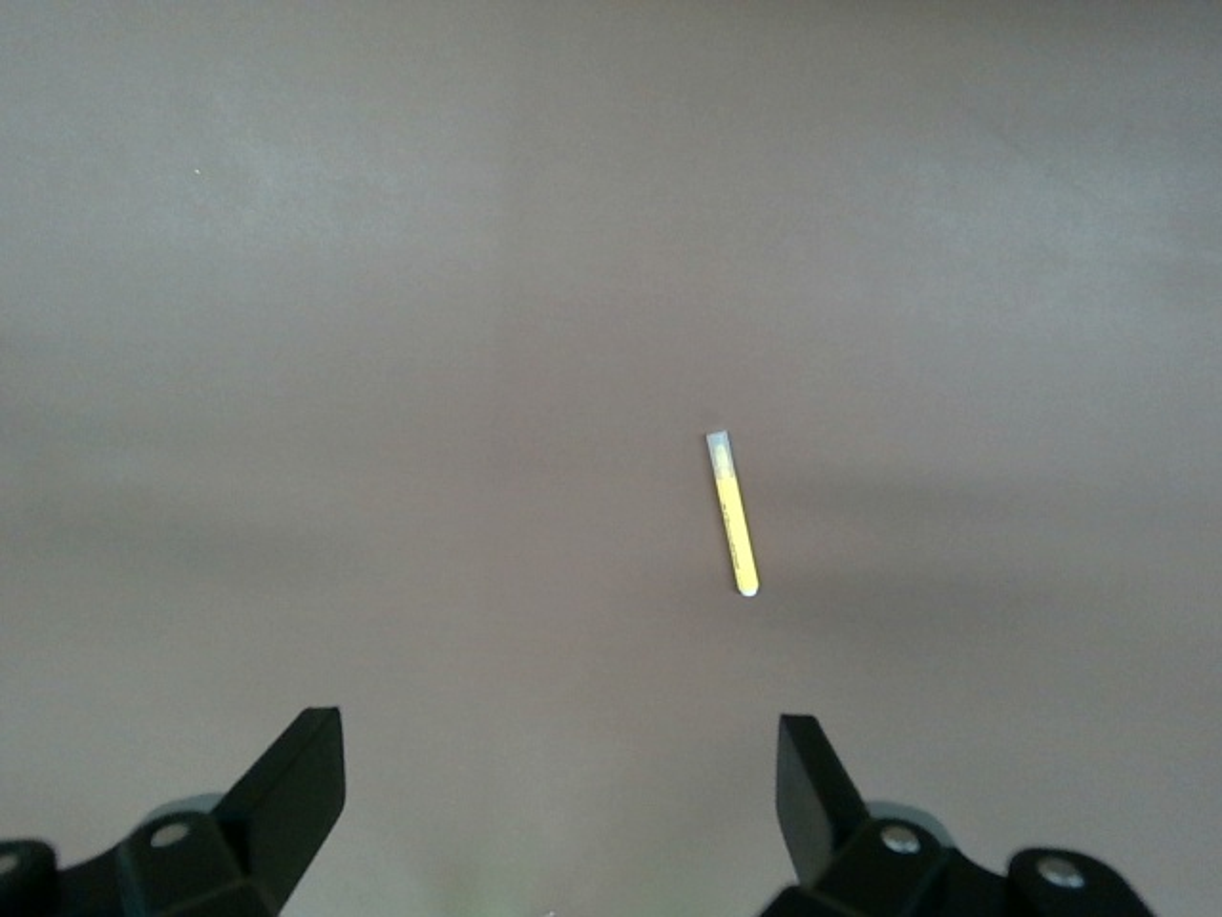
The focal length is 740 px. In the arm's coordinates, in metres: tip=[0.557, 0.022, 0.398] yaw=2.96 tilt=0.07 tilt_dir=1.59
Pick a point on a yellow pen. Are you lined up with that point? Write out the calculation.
Yellow pen: at (718, 440)
Spot straight below the gripper: (588, 443)
Error right in the picture ≈ 0.098 m
Error up in the picture ≈ 0.001 m
Picture right, in the arm's axes = (cos(yaw), sin(yaw)) = (cos(2.96), sin(2.96)) = (-0.984, 0.181)
Picture up, in the arm's axes = (-sin(yaw), cos(yaw)) = (-0.181, -0.984)
Move = error right * picture right + error up * picture up = 0.098 * (-0.984, 0.181) + 0.001 * (-0.181, -0.984) = (-0.097, 0.017) m
Target = tip + move = (0.557, 0.022) + (-0.097, 0.017) = (0.460, 0.039) m
Distance to move = sqrt((-0.097)^2 + 0.017^2) = 0.098 m
Lined up (within 0.02 m)? 0.098 >= 0.02, so no
